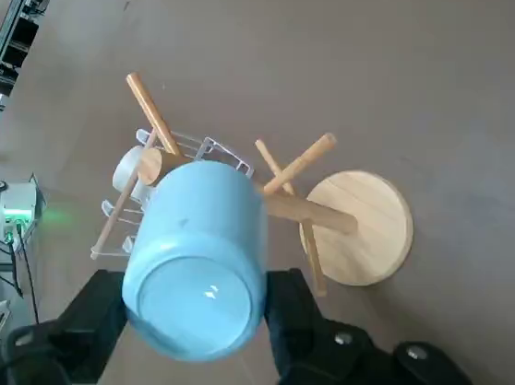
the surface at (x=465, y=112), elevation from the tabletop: 0.0 cm
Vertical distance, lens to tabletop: 47.7 cm
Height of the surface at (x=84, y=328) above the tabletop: 42.0 cm
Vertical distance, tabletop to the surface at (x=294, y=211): 16.7 cm
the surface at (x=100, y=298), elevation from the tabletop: 40.8 cm
